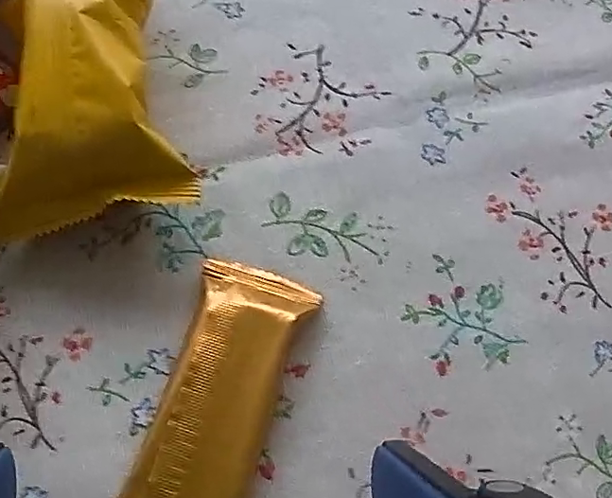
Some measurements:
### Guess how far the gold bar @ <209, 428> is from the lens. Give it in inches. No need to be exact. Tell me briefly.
The camera is separated from the gold bar @ <209, 428> by 8in.

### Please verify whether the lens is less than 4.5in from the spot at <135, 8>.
No.

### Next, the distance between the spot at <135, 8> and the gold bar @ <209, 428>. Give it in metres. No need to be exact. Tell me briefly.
Taking depth into account, the spot at <135, 8> and the gold bar @ <209, 428> are 0.16m apart.

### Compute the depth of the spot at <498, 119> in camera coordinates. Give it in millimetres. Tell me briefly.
The spot at <498, 119> lies at roughly 275mm from the camera.

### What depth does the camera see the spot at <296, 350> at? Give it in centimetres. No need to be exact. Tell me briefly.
The depth of the spot at <296, 350> is 23cm.

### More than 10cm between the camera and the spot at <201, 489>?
Yes.

